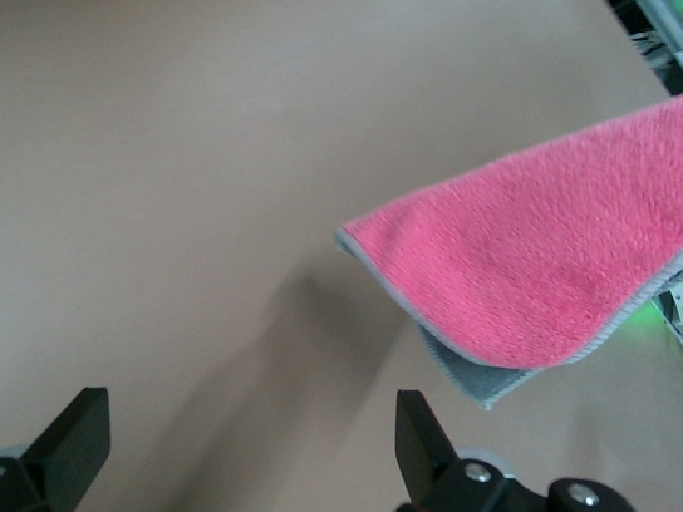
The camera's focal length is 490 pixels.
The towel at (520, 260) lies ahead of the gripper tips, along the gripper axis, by 15.2 cm.
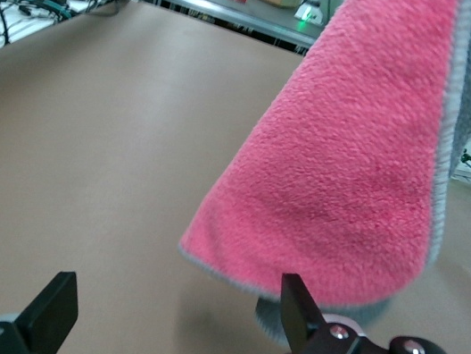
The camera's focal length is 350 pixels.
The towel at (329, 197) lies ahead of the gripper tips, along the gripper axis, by 4.3 cm.
